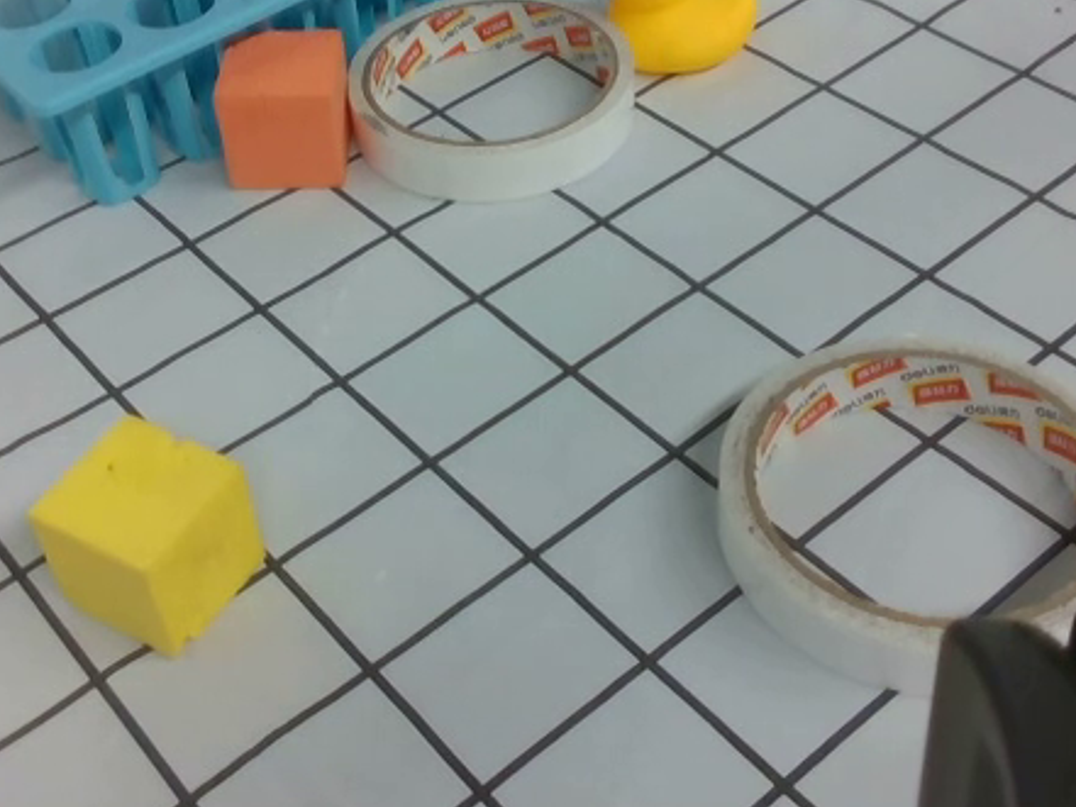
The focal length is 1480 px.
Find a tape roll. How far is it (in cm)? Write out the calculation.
Location: (477, 23)
Endpoints: (350, 97), (633, 97)
Size in the image = 633 − 350 = 283 px
Actual size ≈ 8.8 cm
Distance from the camera = focal length × actual size ÷ size in the image = 1480 × 8.8 ÷ 283 = 46.0 cm
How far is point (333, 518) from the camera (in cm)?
36.4
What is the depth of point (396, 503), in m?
0.366
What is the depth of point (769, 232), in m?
0.431
